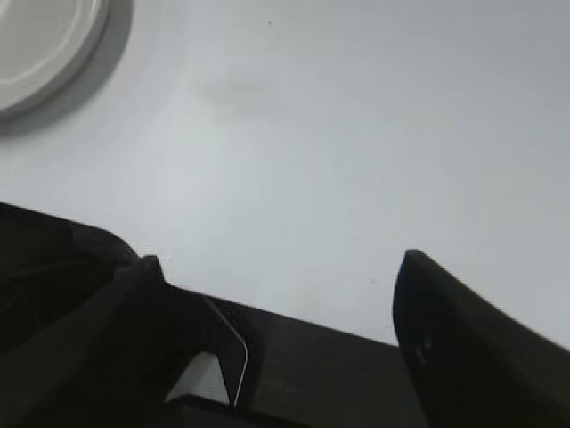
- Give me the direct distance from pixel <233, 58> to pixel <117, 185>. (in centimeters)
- 12 cm
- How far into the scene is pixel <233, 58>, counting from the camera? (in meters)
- 0.31 m
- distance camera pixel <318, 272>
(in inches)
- 11 in
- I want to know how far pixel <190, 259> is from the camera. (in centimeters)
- 29 cm
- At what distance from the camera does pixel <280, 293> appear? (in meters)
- 0.29 m
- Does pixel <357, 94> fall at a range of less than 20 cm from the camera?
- No
